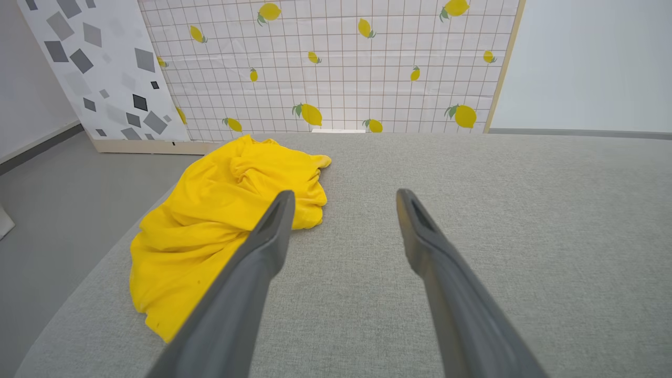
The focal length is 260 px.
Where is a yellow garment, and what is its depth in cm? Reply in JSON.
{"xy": [195, 230], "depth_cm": 25.0}
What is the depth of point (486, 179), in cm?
34.8
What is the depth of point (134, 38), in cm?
88.2
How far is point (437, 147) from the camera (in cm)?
43.5
